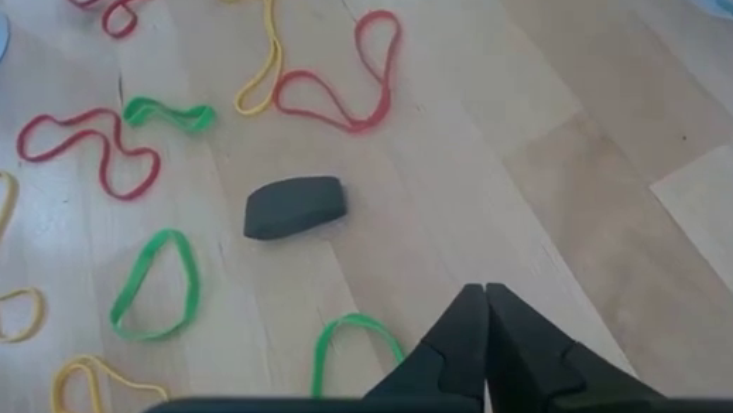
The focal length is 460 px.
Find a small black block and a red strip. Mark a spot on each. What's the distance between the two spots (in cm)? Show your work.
Small black block: at (298, 204), depth ≈ 22.4 cm
Red strip: at (52, 152), depth ≈ 31.2 cm
Gap across the image ≈ 20.0 cm
Depth gap = 31.2 − 22.4 = 8.8 cm
Straight-line distance = √(gap across the image² + depth gap²) = √(20.0² + 8.8²) = 21.9 cm
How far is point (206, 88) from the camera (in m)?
0.293
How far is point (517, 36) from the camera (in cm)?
24.2
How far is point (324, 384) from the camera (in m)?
0.208
